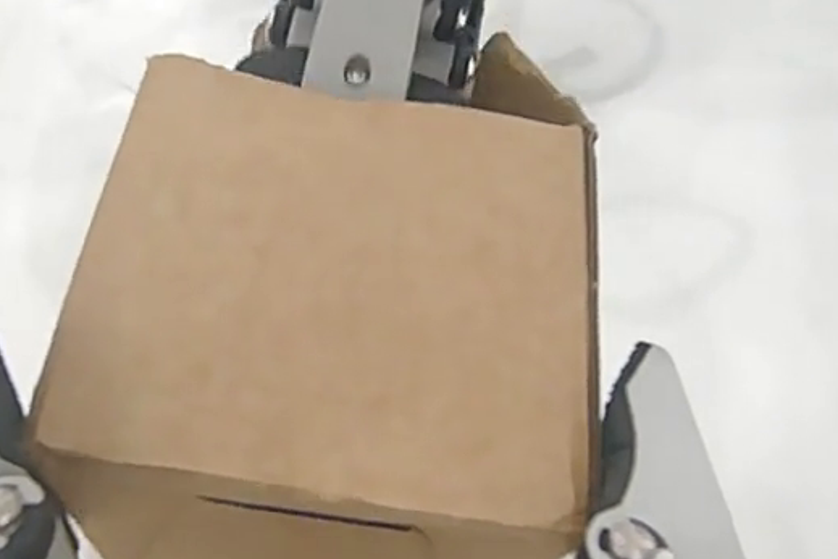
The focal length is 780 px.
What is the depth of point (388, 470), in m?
0.11
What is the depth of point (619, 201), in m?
0.25
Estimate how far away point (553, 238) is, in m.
0.13
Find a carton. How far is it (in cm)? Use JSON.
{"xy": [336, 285], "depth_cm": 12.1}
